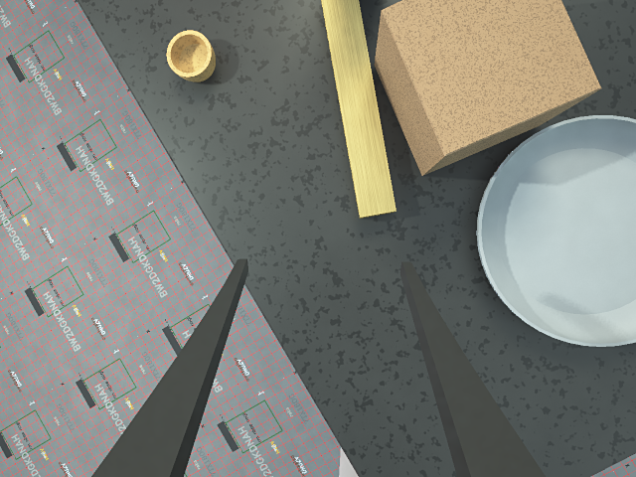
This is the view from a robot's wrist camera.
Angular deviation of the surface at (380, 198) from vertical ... 90°
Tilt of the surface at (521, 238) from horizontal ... 0°
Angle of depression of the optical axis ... 85°
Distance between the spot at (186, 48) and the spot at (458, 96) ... 23.2 cm
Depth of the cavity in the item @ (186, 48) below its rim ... 1.2 cm
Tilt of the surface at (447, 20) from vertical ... 90°
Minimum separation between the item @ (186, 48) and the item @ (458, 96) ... 13.3 cm
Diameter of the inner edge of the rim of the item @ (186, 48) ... 3.2 cm
